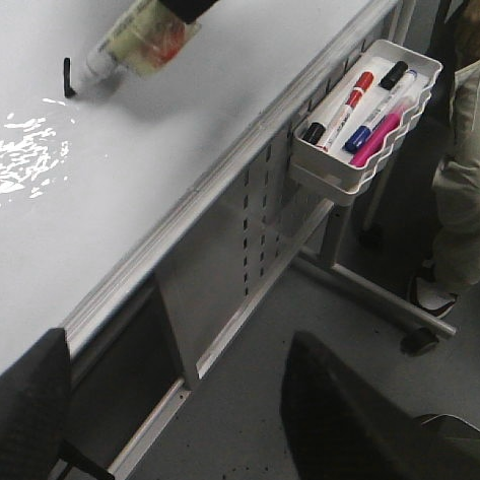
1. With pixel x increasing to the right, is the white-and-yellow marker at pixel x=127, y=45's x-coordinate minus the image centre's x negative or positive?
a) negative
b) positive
a
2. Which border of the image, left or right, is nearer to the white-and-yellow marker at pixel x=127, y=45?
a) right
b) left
b
